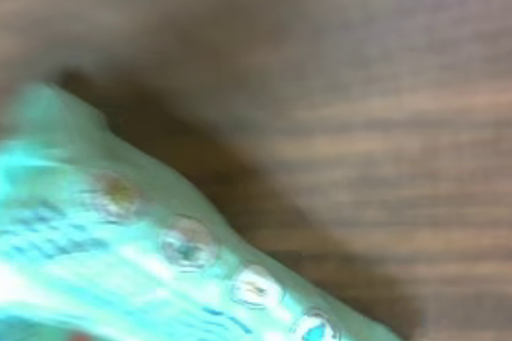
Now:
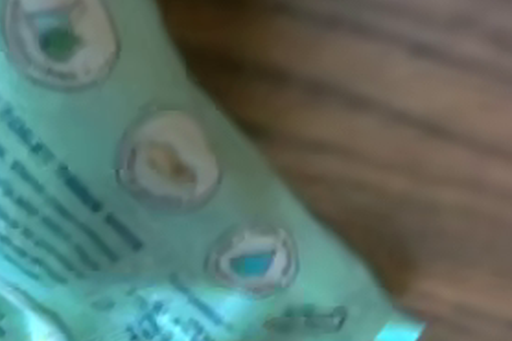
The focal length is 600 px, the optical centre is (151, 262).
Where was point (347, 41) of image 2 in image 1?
[305, 228]
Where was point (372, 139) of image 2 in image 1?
[341, 271]
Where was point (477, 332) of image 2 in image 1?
out of view
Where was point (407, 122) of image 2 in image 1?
[358, 258]
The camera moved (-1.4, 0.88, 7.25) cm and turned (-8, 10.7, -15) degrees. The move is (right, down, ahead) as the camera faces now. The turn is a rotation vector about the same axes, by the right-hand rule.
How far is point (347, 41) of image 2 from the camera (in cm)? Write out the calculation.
In image 1: (305, 228)
Lens distortion: small
Without the rotation = (305, 228) rotated by (8, -10.7, 15) degrees = (206, 172)
Shift in x = 206 - 347 = -141 px
Pixels from centre = 206 - 151 = 55 px
Depth = (focal length * move right - pixels from centre * move ahead) / shift = (600 * (-1.4) - 55 * 7.25) / (-141) = (-840 - 398.75) / (-141) = -1238.75 / (-141) = 8.8 cm
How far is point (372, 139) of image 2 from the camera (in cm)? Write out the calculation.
In image 1: (341, 271)
Lens distortion: small
Without the rotation = (341, 271) rotated by (8, -10.7, 15) degrees = (227, 222)
Shift in x = 227 - 372 = -145 px
Pixels from centre = 227 - 151 = 76 px
Depth = (focal length * move right - pixels from centre * move ahead) / shift = (600 * (-1.4) - 76 * 7.25) / (-145) = (-840 - 551) / (-145) = -1391 / (-145) = 9.6 cm
